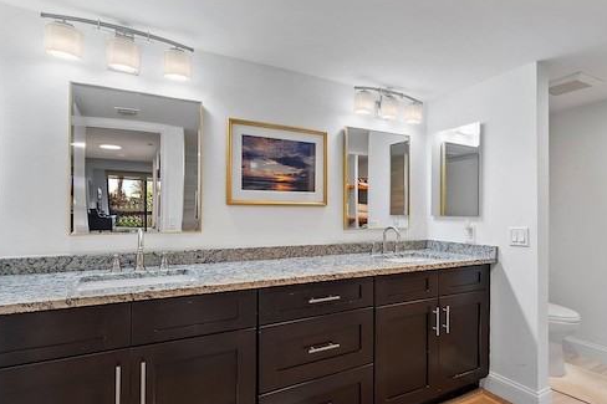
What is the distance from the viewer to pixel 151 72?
2.14m

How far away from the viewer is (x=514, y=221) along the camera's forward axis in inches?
92.3

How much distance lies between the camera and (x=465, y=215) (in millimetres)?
2674

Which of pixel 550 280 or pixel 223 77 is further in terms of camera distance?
pixel 550 280

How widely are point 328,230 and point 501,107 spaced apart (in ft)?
4.83

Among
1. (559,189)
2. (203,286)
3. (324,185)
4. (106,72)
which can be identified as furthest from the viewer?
(559,189)

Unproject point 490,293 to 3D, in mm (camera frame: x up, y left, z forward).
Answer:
(-650, -1322, 2490)

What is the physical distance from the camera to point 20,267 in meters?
1.82

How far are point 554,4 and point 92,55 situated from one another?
2288 millimetres

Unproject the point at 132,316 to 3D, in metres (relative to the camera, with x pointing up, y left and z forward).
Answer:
(-0.45, 0.66, 1.45)

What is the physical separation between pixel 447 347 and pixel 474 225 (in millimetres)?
906

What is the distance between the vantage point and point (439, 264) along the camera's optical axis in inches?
87.1

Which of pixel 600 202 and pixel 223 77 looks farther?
pixel 600 202

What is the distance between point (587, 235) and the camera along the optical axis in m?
2.99

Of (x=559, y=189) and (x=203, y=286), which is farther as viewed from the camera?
(x=559, y=189)

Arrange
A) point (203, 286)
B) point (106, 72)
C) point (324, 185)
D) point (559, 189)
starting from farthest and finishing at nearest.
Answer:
point (559, 189) > point (324, 185) > point (106, 72) > point (203, 286)

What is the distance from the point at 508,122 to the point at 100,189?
2.54 m

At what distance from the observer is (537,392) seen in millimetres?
2146

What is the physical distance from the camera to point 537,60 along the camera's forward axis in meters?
2.21

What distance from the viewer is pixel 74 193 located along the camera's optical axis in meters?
1.95

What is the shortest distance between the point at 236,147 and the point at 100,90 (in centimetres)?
78

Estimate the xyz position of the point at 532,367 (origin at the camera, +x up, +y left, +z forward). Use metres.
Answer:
(-1.04, -1.44, 2.18)

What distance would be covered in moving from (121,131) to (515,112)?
2.42 meters
